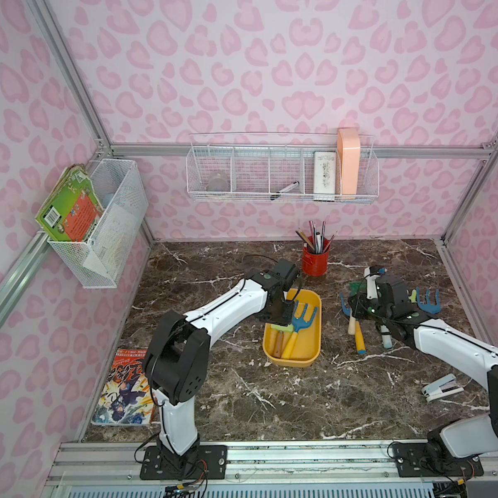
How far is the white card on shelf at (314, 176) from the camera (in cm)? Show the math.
Physical span ~ 14.5 cm
Edge pixels: (314, 152), (314, 199)
Span in pixels = 199 - 152 = 47 px
Focal length ~ 310 px
Distance = focal length * physical span / span in pixels = 310 * 14.5 / 47 = 95.6 cm
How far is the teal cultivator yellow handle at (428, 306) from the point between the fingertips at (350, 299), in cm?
31.7
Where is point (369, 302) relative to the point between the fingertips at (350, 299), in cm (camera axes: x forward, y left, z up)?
-11.1, -2.6, 0.2
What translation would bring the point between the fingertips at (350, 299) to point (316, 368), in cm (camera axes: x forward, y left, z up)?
-0.9, 10.0, -20.1
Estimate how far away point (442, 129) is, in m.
0.943
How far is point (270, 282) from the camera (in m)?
0.664
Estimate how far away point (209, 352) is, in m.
0.506
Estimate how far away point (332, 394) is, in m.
0.854
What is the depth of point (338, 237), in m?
1.261
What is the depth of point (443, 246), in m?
1.240
